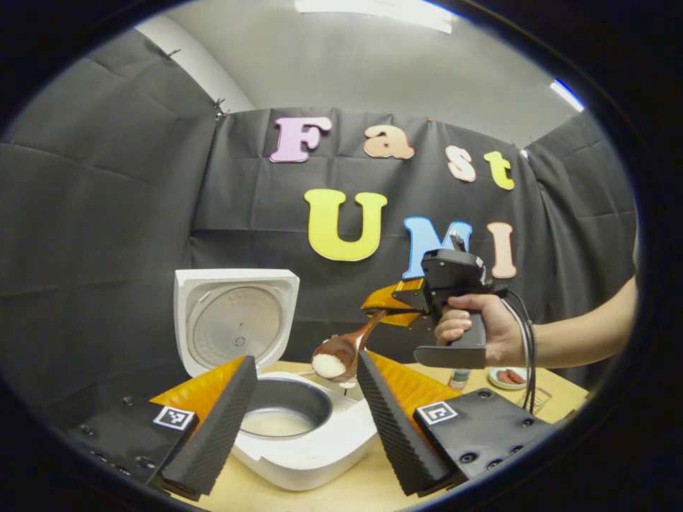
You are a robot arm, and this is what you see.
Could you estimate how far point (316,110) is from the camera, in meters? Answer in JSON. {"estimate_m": 1.031}
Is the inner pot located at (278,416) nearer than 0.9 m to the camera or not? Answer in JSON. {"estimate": true}
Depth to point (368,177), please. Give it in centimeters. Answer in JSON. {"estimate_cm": 100.1}
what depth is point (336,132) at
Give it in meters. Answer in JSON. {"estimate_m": 1.018}
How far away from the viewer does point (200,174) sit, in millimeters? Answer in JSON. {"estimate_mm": 898}
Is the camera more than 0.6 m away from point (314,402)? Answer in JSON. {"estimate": false}
